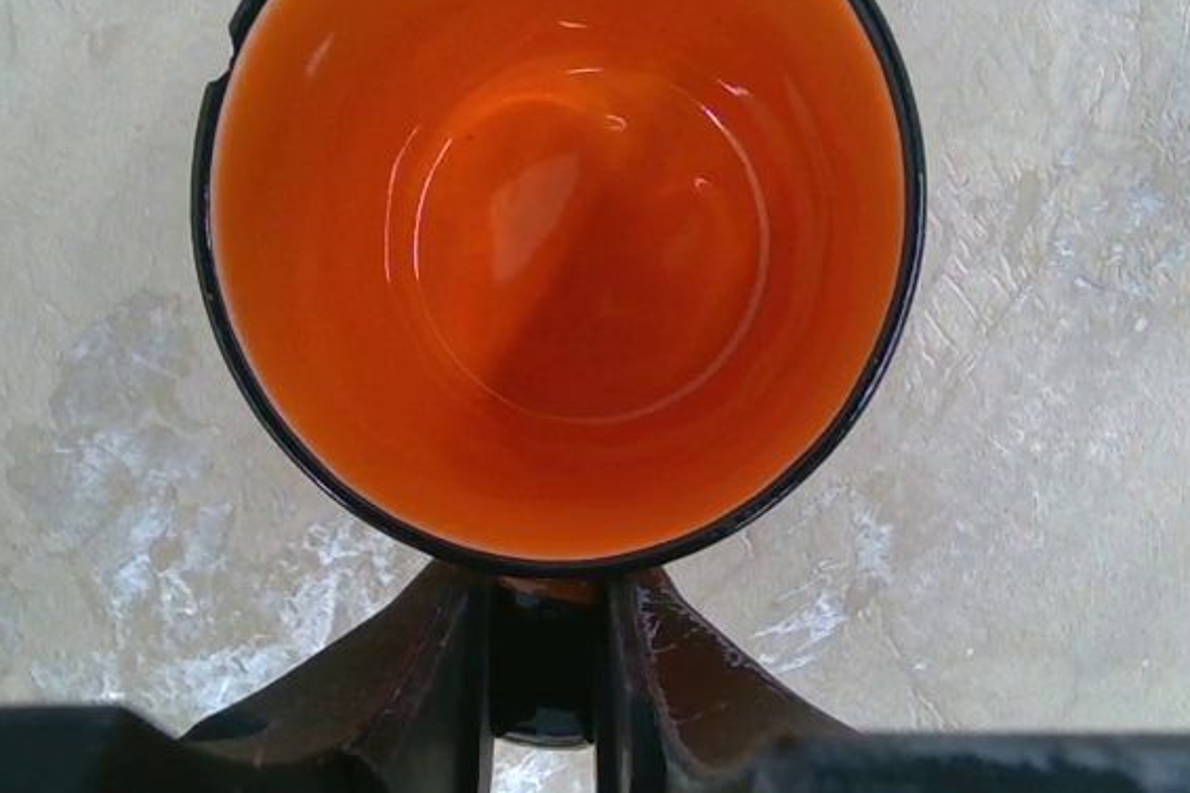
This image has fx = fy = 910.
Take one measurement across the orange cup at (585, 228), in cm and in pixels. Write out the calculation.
True span ≈ 8.5 cm
Endpoints: (194, 228), (919, 228)
Span in the image = 919 - 194 = 725 px
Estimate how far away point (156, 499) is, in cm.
20.2
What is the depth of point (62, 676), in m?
0.20
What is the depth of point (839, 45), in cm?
10.8
